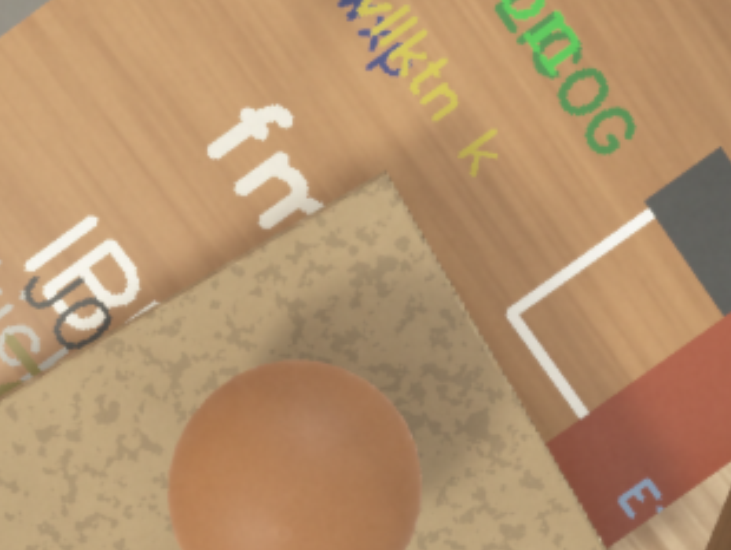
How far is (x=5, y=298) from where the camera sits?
0.282 meters

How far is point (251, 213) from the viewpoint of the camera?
27.9 cm

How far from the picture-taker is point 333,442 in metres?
0.203

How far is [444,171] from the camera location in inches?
10.89

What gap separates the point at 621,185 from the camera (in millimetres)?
277

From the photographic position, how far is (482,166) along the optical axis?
276 millimetres

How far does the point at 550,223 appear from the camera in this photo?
0.278 meters

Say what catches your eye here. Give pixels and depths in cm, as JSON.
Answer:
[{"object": "ball", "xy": [295, 487], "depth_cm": 19.9}, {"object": "box", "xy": [121, 407], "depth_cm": 25.0}]
